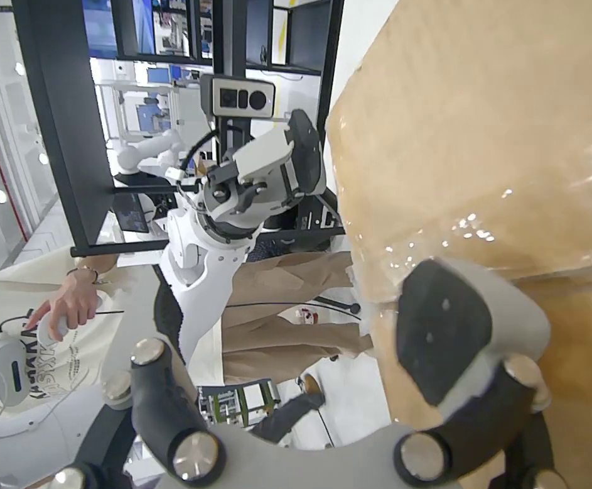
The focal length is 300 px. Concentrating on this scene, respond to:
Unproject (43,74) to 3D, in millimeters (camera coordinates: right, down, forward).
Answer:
(-411, -272, 492)

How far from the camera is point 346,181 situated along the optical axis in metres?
0.166

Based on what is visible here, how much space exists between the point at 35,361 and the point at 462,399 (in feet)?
3.139

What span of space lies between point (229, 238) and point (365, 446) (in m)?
0.300

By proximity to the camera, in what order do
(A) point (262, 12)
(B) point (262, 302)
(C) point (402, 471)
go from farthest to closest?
(A) point (262, 12) → (B) point (262, 302) → (C) point (402, 471)

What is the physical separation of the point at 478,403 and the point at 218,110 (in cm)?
28.6

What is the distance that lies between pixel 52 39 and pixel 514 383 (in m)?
0.774

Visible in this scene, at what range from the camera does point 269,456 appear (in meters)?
0.061

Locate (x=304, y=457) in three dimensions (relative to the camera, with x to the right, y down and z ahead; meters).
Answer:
(0.002, 0.043, 0.060)

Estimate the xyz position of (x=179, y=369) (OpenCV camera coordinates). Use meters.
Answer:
(-0.031, 0.033, 0.082)

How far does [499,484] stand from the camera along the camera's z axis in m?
0.068

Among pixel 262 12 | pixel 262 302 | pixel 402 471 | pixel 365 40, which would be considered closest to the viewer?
pixel 402 471

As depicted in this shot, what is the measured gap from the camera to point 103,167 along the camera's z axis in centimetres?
77.6

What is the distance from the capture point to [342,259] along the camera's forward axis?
0.815 m

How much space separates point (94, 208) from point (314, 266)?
51.2 cm

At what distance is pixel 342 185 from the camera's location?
6.70 inches

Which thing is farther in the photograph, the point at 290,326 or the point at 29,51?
the point at 290,326

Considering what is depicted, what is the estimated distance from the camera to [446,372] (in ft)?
0.264

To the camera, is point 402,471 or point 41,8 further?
point 41,8

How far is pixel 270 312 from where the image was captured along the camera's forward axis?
73.4cm

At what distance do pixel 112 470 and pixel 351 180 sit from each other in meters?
0.142

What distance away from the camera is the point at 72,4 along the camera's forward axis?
2.026ft
